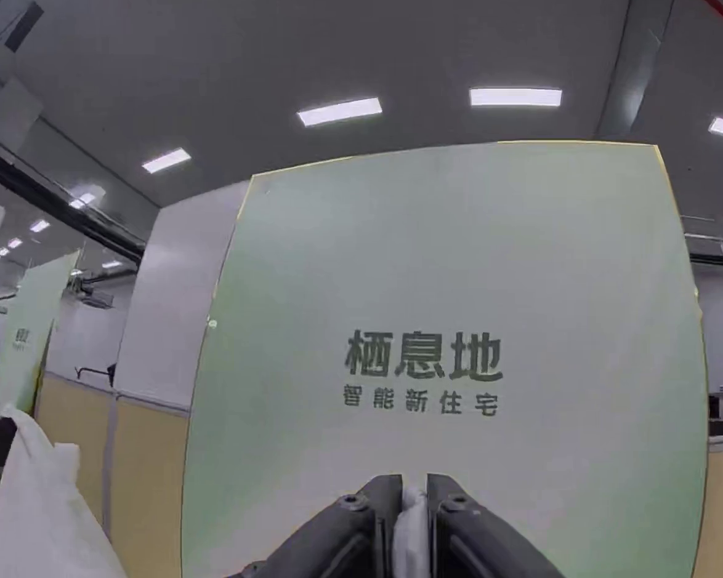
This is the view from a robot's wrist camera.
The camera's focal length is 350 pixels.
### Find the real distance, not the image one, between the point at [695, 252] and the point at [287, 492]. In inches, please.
213.7 inches

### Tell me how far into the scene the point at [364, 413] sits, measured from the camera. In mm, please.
634 millimetres

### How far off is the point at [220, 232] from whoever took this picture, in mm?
1012 millimetres

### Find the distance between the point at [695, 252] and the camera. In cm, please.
324.4 centimetres

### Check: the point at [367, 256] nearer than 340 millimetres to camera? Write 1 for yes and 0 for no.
0

